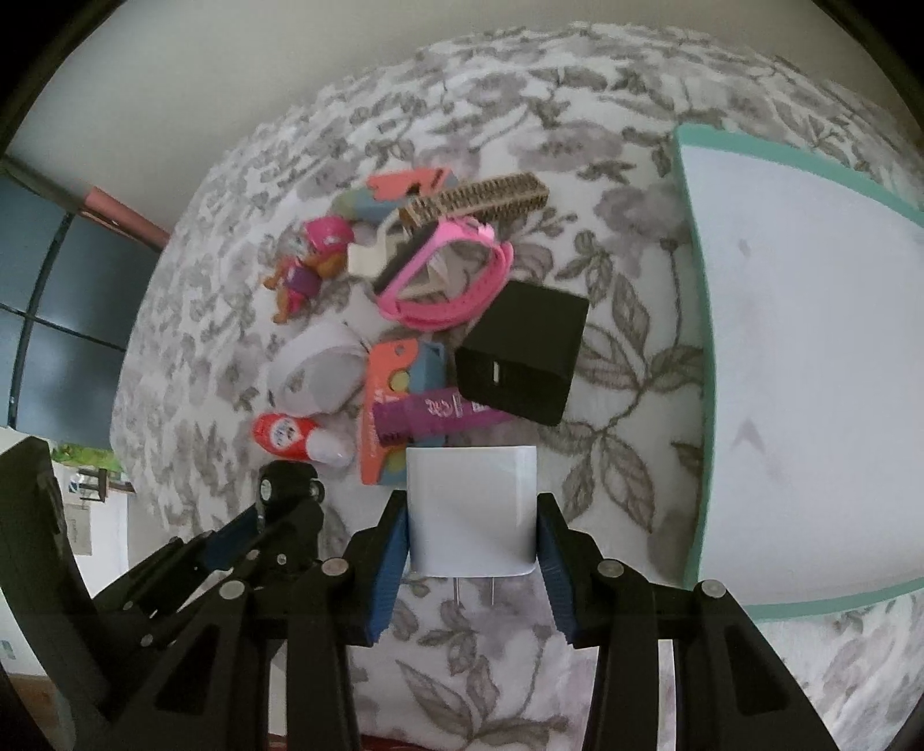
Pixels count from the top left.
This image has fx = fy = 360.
how wide would u say the black box is
No need to be exact. Approx. 0.04 m.
Where along the depth axis is the black box, counting from the camera? No need to be exact. Approx. 0.12 m.
How far off is the floral blanket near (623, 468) from whoever took this picture? No need to be exact. Approx. 0.14 m.
